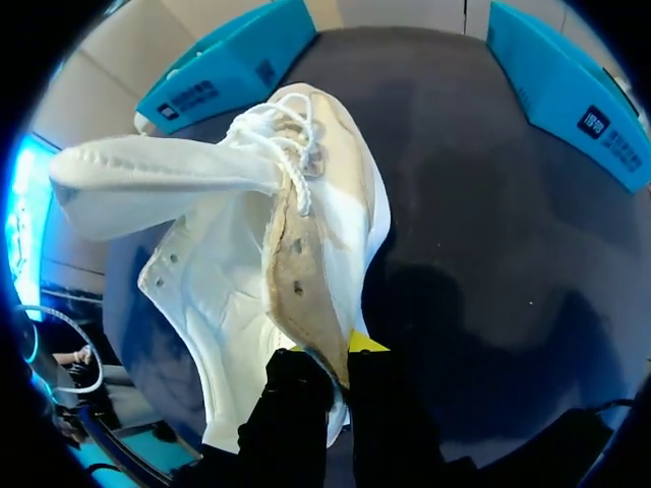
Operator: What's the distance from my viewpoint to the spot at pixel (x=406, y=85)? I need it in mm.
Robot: Approximately 224 mm.
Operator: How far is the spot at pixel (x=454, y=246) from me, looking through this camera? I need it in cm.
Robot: Close to 17.4 cm.
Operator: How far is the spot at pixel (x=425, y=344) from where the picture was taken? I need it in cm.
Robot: About 16.3 cm from the camera.
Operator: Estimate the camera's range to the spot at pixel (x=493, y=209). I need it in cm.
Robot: About 17.0 cm from the camera.
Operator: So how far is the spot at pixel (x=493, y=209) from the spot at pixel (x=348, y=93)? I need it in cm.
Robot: roughly 24.0 cm
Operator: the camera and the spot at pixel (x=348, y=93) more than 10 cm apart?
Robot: yes
